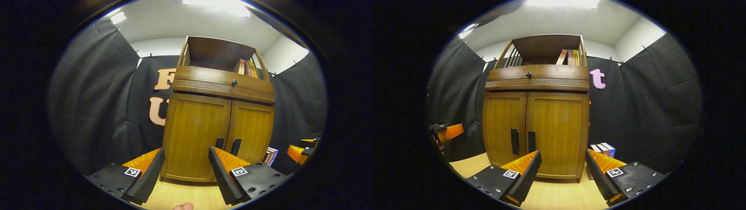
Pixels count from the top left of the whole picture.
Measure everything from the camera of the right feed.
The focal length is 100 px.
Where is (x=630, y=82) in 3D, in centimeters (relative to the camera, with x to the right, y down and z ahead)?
(90.8, -36.3, 90.8)

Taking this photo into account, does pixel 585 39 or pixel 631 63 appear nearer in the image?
pixel 631 63

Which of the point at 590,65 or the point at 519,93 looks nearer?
the point at 519,93

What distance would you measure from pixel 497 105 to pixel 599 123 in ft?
2.953

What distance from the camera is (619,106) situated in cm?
91.8

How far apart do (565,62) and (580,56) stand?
13.7cm

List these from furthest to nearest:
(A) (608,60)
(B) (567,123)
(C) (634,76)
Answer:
(A) (608,60) → (C) (634,76) → (B) (567,123)

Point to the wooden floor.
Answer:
[559, 195]

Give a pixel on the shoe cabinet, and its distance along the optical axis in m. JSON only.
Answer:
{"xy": [536, 128], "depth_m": 0.404}

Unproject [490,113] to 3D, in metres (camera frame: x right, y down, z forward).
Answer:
(-0.383, 0.039, 0.405)

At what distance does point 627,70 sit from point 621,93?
1.467ft

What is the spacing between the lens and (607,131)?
34.31 inches

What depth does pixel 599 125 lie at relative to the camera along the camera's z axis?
882 millimetres

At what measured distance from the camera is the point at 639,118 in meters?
0.768

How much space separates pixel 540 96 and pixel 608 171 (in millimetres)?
405

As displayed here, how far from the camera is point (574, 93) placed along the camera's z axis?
0.422 metres

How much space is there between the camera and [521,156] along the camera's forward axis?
385mm

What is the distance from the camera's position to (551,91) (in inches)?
16.95

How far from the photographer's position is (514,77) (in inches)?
16.54
